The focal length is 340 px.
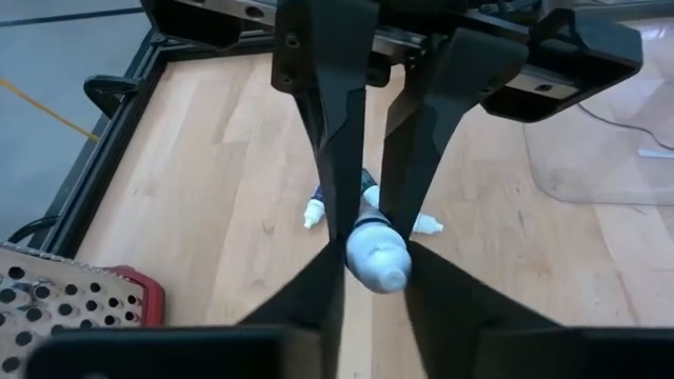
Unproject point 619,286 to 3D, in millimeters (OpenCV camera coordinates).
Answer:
(210, 70, 254)

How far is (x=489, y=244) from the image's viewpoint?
285 millimetres

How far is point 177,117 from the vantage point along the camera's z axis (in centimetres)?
42.4

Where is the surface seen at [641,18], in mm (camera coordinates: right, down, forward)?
(346, -200, 388)

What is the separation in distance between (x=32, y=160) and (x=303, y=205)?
2.047 metres

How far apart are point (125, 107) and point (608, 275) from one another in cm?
52.9

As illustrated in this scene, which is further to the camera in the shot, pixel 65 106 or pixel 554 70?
pixel 65 106

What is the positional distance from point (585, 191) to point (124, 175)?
1.540ft

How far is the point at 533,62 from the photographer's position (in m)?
0.134

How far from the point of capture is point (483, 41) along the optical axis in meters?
0.111

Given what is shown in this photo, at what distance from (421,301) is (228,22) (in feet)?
0.408

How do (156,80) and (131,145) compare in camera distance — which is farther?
(156,80)

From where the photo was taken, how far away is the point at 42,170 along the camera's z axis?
165.0 cm

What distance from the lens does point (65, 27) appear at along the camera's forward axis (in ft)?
7.679

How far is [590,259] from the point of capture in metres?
0.267

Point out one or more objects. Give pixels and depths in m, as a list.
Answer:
- small white bottle (376,258): 0.090 m

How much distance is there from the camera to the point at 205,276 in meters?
0.309
